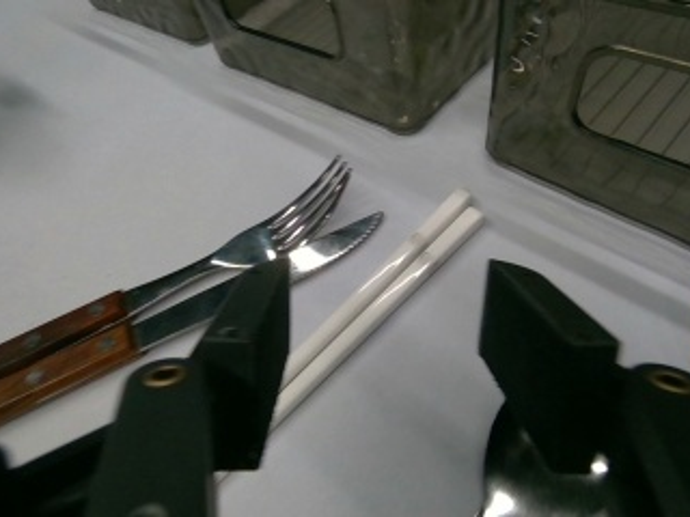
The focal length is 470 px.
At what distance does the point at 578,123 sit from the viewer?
0.515ft

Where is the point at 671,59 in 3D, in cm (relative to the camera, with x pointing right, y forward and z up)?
(8.7, 12.4, 5.3)

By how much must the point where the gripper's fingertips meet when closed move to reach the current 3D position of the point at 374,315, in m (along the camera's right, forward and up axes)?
(0.003, 0.055, -0.014)

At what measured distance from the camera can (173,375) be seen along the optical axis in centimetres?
6.7

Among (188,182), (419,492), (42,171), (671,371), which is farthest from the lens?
(42,171)

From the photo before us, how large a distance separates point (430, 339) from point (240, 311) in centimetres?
9.4

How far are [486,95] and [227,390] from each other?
0.203 m

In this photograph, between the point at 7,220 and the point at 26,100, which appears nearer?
the point at 7,220

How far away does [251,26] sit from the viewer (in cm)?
24.0

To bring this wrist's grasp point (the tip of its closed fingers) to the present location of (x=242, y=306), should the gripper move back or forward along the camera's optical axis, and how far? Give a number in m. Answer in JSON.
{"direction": "back", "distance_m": 0.030}

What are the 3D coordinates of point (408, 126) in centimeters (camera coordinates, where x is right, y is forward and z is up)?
(2.9, 21.6, 6.1)

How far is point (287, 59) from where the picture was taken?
236mm

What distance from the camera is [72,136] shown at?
0.899 feet

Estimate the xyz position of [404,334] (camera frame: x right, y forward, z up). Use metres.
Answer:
(0.020, 0.162, -0.026)

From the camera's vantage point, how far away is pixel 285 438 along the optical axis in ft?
0.490

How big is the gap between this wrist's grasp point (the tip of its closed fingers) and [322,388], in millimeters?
59

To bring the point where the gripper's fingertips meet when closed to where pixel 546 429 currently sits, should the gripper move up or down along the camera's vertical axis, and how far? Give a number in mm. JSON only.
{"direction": "down", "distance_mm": 21}

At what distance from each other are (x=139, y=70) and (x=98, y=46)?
0.063 m

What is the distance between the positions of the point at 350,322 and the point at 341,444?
0.140 feet

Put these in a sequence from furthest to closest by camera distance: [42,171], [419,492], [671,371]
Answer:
1. [42,171]
2. [419,492]
3. [671,371]

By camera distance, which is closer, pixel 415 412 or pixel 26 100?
pixel 415 412

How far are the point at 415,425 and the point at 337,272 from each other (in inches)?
2.55

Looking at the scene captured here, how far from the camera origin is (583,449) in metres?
0.073

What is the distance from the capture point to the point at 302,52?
0.223m

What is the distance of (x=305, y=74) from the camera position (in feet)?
0.773

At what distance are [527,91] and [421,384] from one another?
4.20 inches

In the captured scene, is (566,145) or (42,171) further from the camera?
(42,171)
